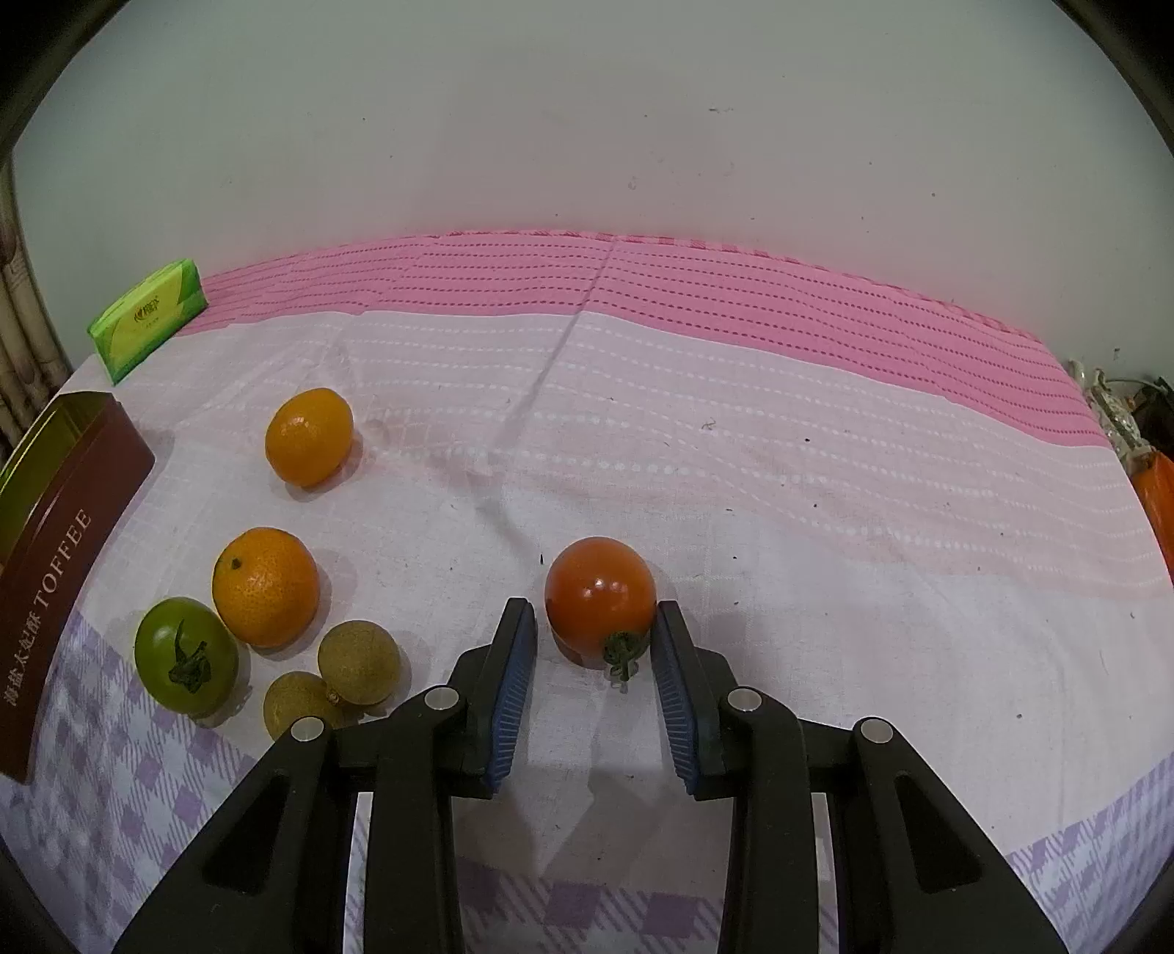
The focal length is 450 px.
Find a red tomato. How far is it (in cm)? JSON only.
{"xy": [601, 591], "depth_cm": 10.6}
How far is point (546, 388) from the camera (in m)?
0.192
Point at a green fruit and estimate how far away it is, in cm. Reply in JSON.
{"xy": [356, 654], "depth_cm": 10.0}
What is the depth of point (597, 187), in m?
0.303
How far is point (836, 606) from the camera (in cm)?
12.8
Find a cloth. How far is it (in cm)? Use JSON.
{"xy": [870, 488], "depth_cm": 16.2}
